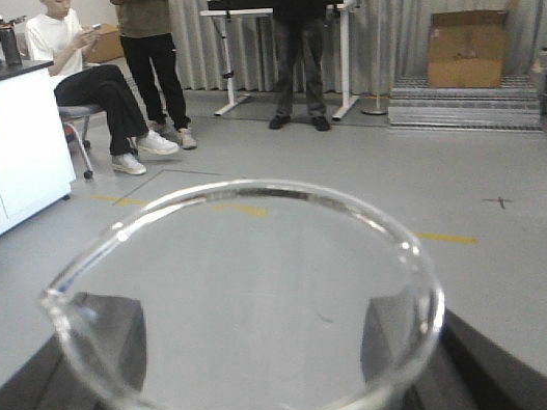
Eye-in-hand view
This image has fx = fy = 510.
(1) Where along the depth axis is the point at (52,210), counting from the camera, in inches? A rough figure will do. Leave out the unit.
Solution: 111
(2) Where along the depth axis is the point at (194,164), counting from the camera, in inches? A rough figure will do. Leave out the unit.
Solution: 130
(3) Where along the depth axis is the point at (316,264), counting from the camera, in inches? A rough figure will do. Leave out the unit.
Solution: 5
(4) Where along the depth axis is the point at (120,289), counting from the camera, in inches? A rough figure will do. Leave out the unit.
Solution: 4
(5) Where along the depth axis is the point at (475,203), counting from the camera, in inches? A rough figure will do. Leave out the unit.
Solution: 100
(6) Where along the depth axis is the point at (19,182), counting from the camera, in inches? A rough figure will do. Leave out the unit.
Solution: 103
